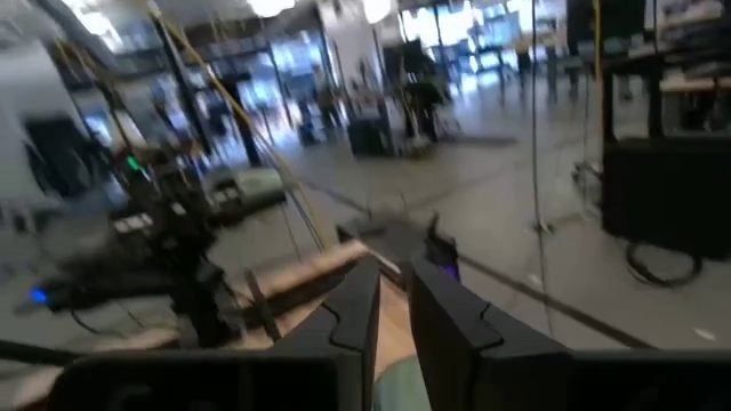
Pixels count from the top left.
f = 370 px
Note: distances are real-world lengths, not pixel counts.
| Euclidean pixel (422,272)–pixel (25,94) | 543.2 centimetres |
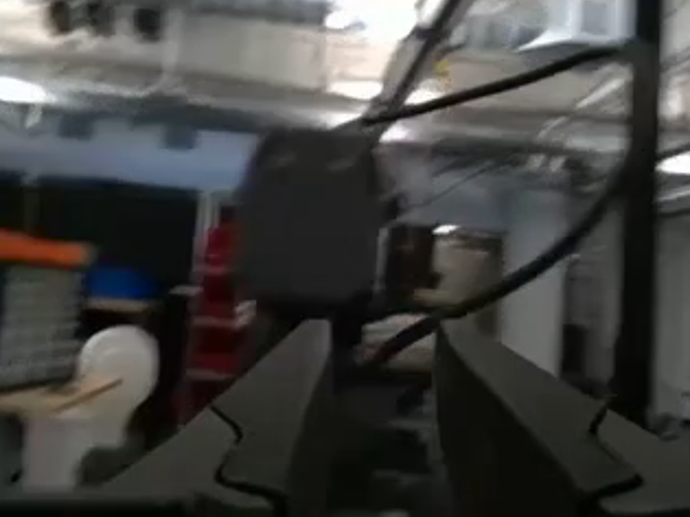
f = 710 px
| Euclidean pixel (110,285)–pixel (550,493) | 449.7 centimetres |
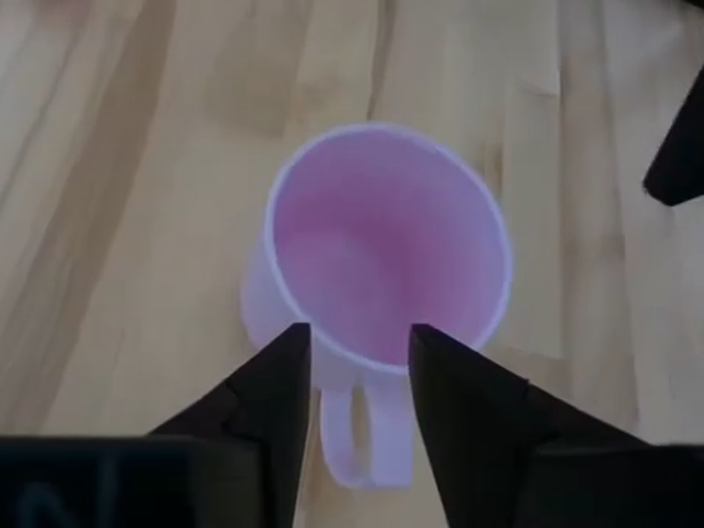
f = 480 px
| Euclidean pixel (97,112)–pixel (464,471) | 23.7 centimetres |
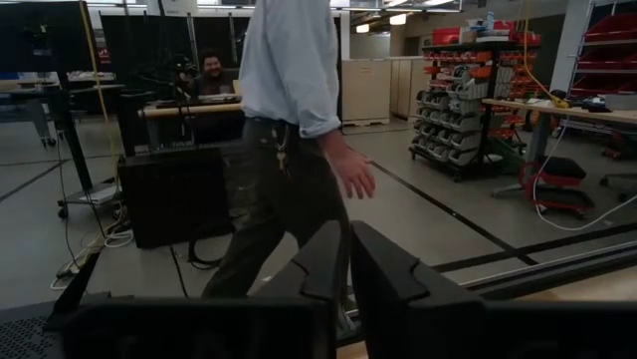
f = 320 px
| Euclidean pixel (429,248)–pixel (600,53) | 453.3 centimetres |
